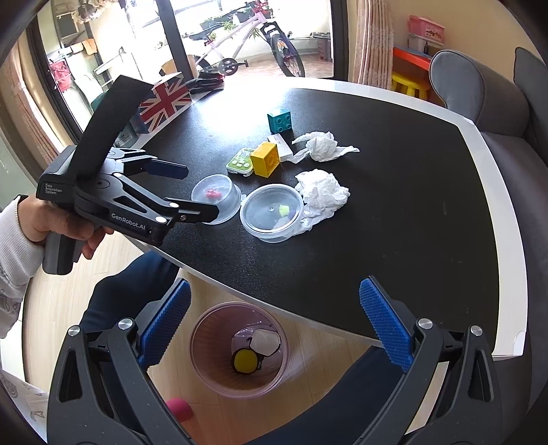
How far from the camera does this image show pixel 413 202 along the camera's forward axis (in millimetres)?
205

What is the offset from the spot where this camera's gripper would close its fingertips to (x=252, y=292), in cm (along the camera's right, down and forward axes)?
(-1.9, 2.5, 4.7)

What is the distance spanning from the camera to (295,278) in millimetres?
179

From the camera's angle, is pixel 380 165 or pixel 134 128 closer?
pixel 380 165

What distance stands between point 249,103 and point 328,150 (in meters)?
0.26

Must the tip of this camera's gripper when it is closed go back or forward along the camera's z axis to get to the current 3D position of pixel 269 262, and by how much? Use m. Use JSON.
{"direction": "forward", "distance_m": 0.062}

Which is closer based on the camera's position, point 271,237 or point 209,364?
point 271,237

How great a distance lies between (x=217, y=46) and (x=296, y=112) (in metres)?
1.47

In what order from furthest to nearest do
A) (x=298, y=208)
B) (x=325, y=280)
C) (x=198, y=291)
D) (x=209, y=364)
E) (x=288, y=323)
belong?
(x=198, y=291)
(x=288, y=323)
(x=209, y=364)
(x=298, y=208)
(x=325, y=280)

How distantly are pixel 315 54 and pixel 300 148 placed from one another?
275.7 cm

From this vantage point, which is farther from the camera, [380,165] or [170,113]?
[170,113]

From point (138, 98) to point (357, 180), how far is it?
23.4 cm

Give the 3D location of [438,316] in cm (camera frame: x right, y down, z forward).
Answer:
(14.9, 8.6, 13.3)

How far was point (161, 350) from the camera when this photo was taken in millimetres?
69

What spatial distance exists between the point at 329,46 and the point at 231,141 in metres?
2.38

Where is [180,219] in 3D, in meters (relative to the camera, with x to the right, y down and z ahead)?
(-0.074, -0.002, 0.156)

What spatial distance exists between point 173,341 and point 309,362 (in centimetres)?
43.5

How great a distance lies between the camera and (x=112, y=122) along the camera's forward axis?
0.324 ft

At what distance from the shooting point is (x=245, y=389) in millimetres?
336

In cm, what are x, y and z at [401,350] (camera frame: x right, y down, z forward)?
(5.0, 5.0, 6.0)

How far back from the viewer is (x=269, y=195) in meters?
0.21

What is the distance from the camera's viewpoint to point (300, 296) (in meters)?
0.17

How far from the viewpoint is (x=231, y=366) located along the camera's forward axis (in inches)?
18.33

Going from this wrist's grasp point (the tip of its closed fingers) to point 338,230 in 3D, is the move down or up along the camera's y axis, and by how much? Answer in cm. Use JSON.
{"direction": "up", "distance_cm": 2.8}

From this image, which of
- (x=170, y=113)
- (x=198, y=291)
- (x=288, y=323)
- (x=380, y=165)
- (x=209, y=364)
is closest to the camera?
(x=380, y=165)

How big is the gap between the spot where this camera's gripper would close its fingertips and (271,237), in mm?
59

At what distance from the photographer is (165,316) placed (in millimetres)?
79
